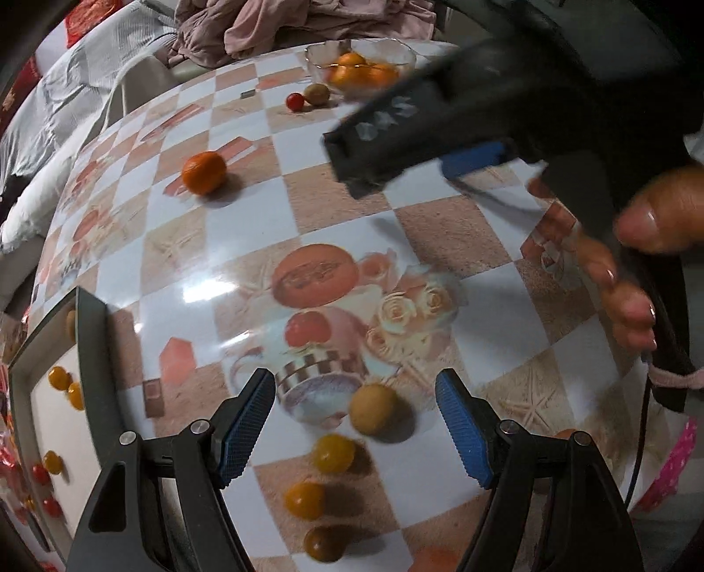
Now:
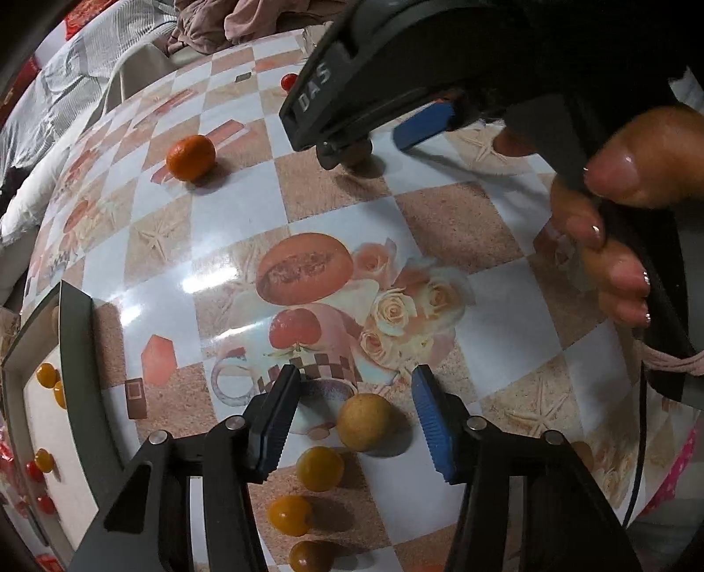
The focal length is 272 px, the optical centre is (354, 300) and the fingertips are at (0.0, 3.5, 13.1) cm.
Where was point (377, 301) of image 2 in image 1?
[381, 304]
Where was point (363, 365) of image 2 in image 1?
[369, 360]
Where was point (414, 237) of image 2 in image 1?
[412, 247]
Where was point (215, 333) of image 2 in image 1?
[233, 335]
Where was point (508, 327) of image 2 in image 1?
[498, 325]
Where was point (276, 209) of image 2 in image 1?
[287, 222]
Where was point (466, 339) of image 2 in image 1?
[460, 335]
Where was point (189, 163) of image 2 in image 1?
[203, 178]
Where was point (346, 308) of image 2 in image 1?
[353, 310]
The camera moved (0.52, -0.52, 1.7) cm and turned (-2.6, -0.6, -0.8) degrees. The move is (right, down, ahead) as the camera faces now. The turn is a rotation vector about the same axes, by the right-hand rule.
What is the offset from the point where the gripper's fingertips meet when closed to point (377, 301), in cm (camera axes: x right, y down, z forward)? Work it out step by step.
Match in image 1: (381, 304)
Lens distortion: small
Corrected for the turn = (381, 304) rotated by (2.6, 0.6, 0.8) degrees = (384, 292)
Parallax in y = 292 − 301 = -9 px, too small to triangulate
Depth by eye ≈ 13.7 cm
Right of the camera = (x − centre x) × depth / focal length = (377 − 354) × 13.7 / 272 = 1.2 cm
Down from the camera = (y − centre y) × depth / focal length = (301 − 300) × 13.7 / 272 = 0.1 cm
From the fingertips = (right, down, depth) − fingertips = (1.2, 0.1, 13.7) − (0.0, 3.5, 13.1) = (1.2, -3.4, 0.6) cm
Would the fingertips close on that exact spot? no
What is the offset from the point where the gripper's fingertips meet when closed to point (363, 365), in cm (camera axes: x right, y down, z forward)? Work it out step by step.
Match in image 1: (369, 360)
Lens distortion: small
Corrected for the turn = (369, 360) rotated by (2.6, 0.6, 0.8) degrees = (371, 347)
Parallax in y = 347 − 365 = -18 px
Pixels from centre = 347 − 300 = 47 px
Depth = (focal length × move down − pixels from centre × move ahead) / parallax = (272 × (-0.52) − 47 × 1.7) / (-18) = (-141.44 − 79.9) / (-18) = -221.34 / (-18) = 12.3 cm
Right of the camera = (x − centre x) × depth / focal length = (363 − 354) × 12.3 / 272 = 0.4 cm
Down from the camera = (y − centre y) × depth / focal length = (365 − 300) × 12.3 / 272 = 2.9 cm
From the fingertips = (right, down, depth) − fingertips = (0.4, 2.9, 12.3) − (0.0, 3.5, 13.1) = (0.4, -0.6, -0.8) cm
Would the fingertips close on that exact spot? yes
